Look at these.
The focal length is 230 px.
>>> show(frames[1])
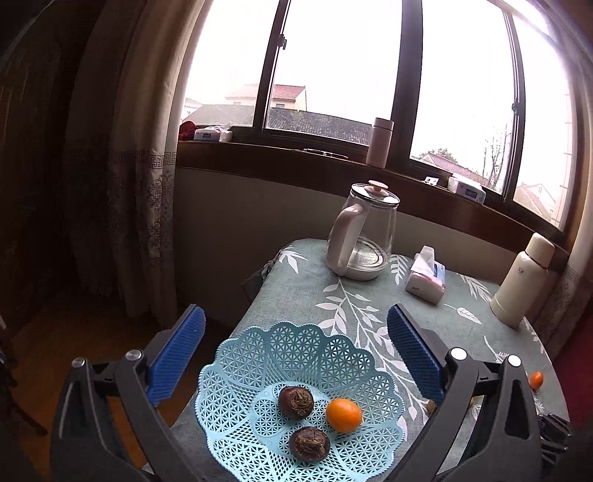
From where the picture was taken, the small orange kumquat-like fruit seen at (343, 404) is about 8 inches away.
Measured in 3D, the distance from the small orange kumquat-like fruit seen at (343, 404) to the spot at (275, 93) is 38 inches.
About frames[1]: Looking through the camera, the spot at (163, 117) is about 24 inches away.
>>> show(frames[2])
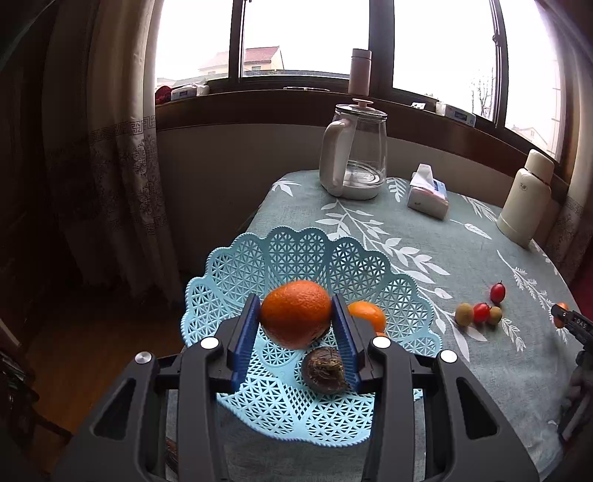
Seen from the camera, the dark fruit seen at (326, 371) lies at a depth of 6 inches.
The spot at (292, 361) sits 7 inches from the camera.
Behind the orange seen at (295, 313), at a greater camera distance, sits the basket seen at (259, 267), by 5 inches.
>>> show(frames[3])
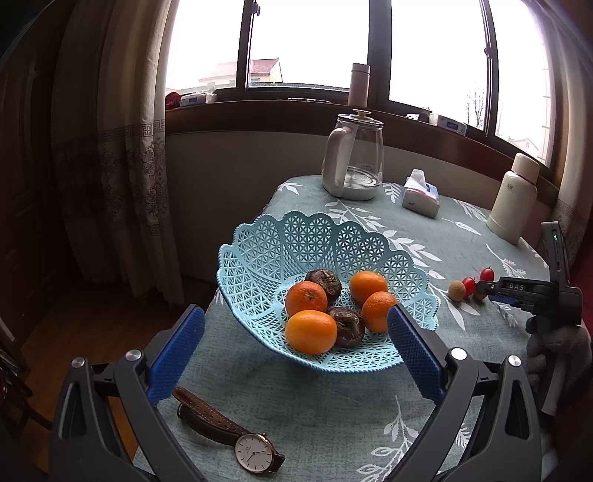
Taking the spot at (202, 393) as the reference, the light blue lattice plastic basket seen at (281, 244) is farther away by 5 inches.
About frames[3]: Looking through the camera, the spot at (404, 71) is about 25 inches away.
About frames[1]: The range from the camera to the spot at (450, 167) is 28 inches.
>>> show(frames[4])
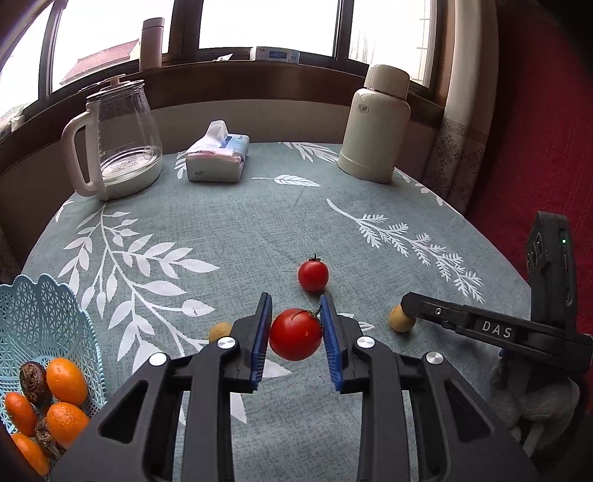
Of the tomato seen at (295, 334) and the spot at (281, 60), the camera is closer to the tomato seen at (295, 334).
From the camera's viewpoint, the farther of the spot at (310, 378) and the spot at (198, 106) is the spot at (198, 106).
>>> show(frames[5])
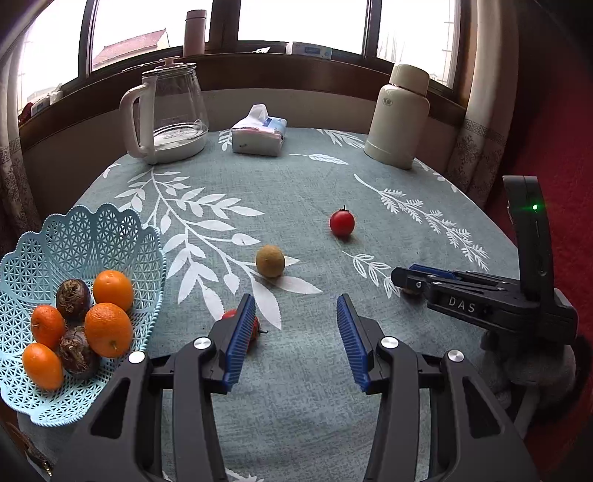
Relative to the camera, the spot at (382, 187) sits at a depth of 14 inches.
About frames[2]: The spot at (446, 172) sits 24 inches from the camera.
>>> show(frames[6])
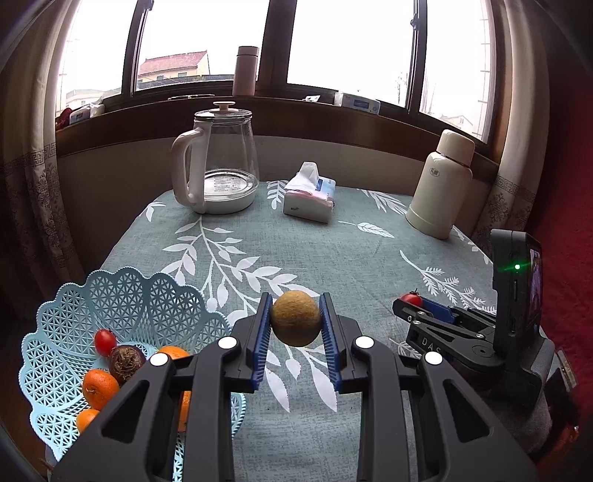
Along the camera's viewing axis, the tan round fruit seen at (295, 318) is 4 inches out.
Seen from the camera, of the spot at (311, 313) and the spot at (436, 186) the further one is the spot at (436, 186).
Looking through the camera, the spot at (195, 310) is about 8 inches away.
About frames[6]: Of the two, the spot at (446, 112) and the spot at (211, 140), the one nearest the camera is the spot at (211, 140).
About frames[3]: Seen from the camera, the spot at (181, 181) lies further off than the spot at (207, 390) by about 28 inches.
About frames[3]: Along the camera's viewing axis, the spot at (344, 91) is 28 inches out.
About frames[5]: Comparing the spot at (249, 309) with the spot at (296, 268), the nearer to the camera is the spot at (249, 309).
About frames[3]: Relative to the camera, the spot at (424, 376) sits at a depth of 3 inches.
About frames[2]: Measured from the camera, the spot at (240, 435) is 5 inches away.
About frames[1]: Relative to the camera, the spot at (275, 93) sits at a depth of 30 inches.
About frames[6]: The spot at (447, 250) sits 16 inches from the camera.
